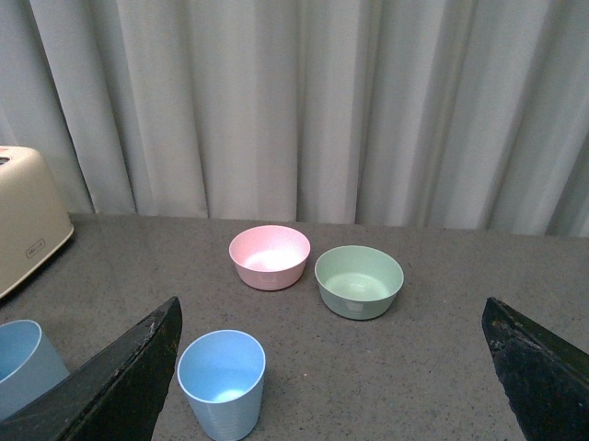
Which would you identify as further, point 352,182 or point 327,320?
point 352,182

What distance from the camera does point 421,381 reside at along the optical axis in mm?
404

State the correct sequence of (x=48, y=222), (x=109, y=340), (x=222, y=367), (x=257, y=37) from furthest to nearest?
1. (x=48, y=222)
2. (x=257, y=37)
3. (x=109, y=340)
4. (x=222, y=367)

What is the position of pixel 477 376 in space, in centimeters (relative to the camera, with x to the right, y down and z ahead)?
(20.6, 17.1, 41.0)

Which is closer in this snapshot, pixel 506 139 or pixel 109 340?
pixel 109 340

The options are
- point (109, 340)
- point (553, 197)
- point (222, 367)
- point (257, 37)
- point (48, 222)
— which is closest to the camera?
point (222, 367)

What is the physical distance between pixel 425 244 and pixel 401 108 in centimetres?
23.9

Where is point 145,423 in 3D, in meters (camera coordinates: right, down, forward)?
(-0.033, 0.044, 0.081)

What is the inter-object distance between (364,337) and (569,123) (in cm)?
48.6

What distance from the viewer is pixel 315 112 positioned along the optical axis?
62.0 centimetres

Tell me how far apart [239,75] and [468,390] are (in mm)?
529

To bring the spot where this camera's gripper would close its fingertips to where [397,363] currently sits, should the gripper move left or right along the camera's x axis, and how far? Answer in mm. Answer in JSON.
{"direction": "right", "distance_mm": 111}

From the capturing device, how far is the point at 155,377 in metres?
0.083

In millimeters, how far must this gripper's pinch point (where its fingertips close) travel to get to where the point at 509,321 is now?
46

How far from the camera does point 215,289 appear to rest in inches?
21.07

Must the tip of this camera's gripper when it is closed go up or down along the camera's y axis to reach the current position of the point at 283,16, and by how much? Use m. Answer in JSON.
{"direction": "up", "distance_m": 0.328}

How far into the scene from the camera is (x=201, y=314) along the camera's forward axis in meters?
0.493

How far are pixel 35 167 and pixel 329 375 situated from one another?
0.522m

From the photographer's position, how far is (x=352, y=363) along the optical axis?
1.393 feet

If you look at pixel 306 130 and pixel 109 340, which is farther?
pixel 306 130

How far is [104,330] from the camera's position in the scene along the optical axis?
468 mm

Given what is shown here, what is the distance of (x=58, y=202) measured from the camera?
0.601 meters

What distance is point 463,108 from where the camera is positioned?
62.4 cm

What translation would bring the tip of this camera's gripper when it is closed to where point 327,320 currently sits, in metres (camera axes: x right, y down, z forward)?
(0.035, 0.103, 0.383)

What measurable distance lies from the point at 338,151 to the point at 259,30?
0.744ft

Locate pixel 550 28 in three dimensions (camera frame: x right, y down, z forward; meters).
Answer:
(0.375, -0.289, 0.532)

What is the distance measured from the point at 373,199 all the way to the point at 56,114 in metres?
0.589
